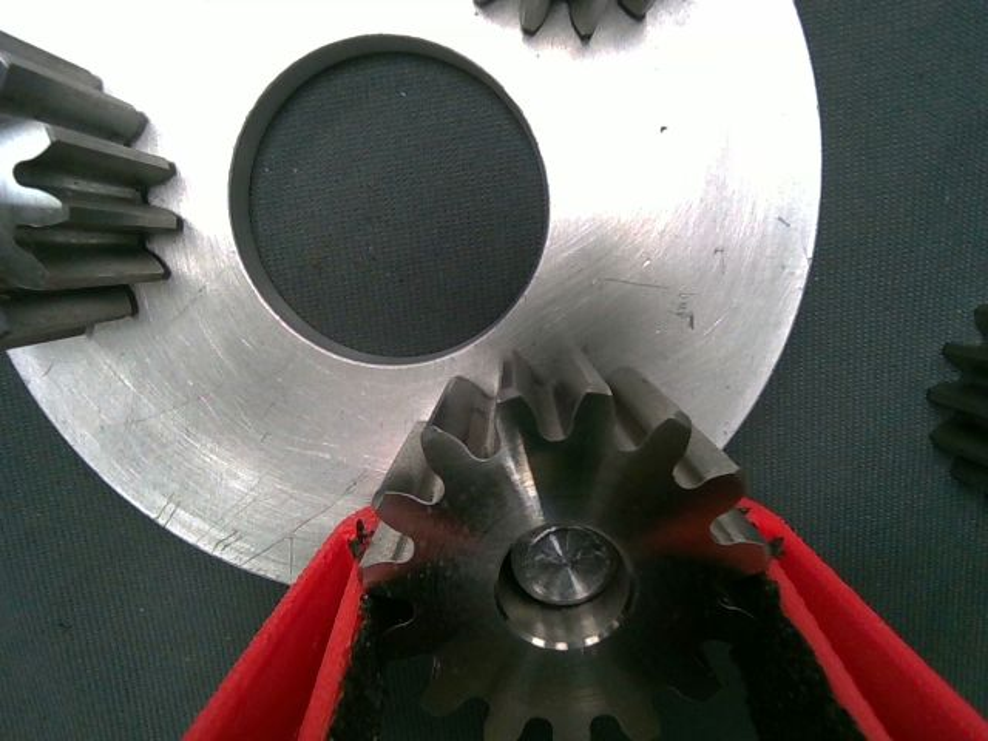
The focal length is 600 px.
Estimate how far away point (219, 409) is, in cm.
10.3
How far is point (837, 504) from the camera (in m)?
0.115
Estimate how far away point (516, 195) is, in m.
0.103
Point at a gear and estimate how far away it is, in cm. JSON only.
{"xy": [564, 493], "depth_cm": 6.9}
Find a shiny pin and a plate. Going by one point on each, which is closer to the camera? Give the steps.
Shiny pin: pixel (564, 568), depth ≈ 7.4 cm
Plate: pixel (680, 232), depth ≈ 9.8 cm
Compare the depths: 7.4 < 9.8
Closer: shiny pin
